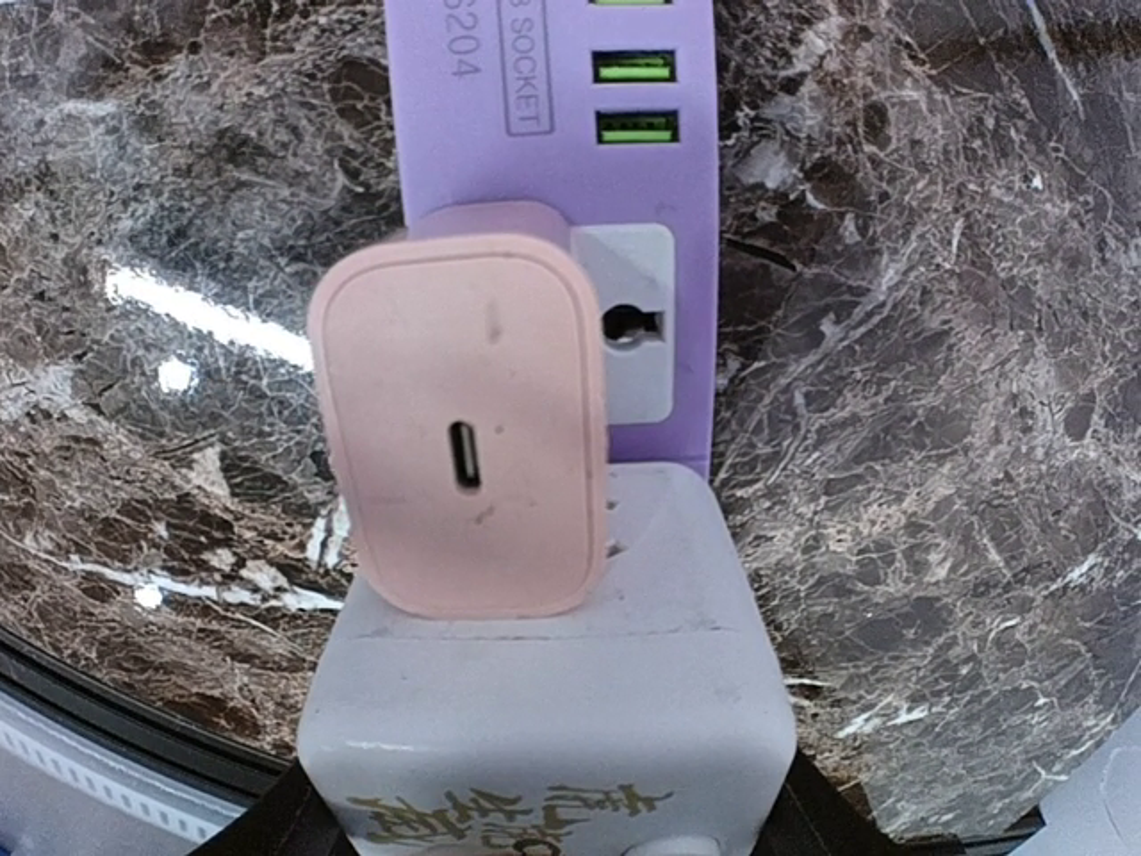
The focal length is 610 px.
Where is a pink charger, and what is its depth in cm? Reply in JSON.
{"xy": [457, 337], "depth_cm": 5.3}
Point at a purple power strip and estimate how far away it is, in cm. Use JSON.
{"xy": [496, 97], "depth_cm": 8.0}
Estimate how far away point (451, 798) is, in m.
0.06
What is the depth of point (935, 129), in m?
0.11
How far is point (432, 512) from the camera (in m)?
0.06
